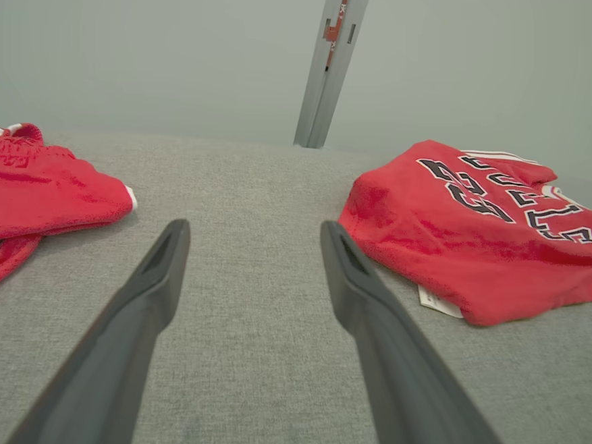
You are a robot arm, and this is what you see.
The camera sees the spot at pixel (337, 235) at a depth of 0.100 m.
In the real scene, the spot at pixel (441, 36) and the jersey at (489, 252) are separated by 0.566 m, point to point.
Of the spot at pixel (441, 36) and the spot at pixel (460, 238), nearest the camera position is the spot at pixel (460, 238).
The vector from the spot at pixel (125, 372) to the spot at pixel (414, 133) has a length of 0.851 m.
